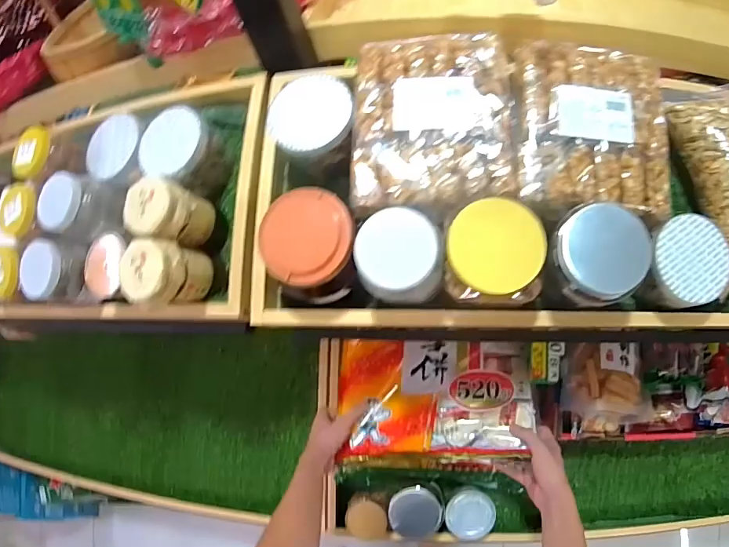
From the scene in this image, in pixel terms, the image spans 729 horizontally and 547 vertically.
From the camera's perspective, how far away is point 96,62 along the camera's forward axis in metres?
0.736

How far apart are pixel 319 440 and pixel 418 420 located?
6.10 inches

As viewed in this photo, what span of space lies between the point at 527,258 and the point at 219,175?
407 mm

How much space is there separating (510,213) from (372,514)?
555 millimetres

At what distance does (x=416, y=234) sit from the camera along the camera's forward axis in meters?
0.412

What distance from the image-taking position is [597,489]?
0.798 m

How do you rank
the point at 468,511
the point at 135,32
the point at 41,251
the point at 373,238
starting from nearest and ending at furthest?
the point at 373,238, the point at 41,251, the point at 135,32, the point at 468,511

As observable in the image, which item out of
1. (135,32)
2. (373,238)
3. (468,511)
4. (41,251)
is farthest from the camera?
(468,511)

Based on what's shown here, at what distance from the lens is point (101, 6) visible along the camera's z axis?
584 mm

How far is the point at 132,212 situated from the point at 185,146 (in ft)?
0.352

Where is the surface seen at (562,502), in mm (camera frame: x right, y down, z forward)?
(250, 291, 530)

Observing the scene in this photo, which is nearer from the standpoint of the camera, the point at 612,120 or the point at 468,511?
the point at 612,120

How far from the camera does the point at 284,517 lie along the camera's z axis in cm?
48.5

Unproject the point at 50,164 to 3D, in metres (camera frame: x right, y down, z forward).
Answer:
(-0.441, -0.161, 0.559)

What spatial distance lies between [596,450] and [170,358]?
3.058 ft

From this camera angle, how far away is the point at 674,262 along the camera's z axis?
16.76 inches

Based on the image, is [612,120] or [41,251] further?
[41,251]

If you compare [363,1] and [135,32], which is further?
[363,1]

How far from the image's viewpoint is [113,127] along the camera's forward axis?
576 mm

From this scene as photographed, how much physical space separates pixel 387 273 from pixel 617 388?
1.719 feet

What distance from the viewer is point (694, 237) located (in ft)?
1.400

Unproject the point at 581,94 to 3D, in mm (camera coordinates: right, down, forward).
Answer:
(222, -193, 445)

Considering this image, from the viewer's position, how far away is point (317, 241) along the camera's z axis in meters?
0.465
